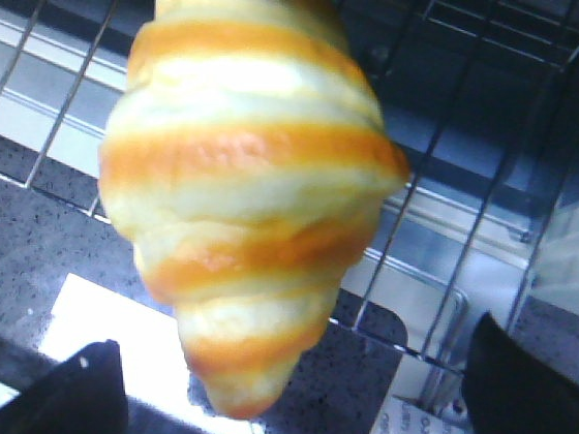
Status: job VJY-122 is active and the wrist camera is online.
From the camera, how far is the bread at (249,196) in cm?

11.7

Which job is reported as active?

The active job is VJY-122.

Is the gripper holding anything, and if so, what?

Nothing; its fingers look empty

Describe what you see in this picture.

A croissant-shaped item with golden-brown and pale yellow bands sits above a dark wire rack on a speckled dark surface, with blurry dark gripper tips at the bottom corners.

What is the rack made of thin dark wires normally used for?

Holding or draining things

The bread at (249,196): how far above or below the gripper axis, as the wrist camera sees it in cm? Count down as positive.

-3.8

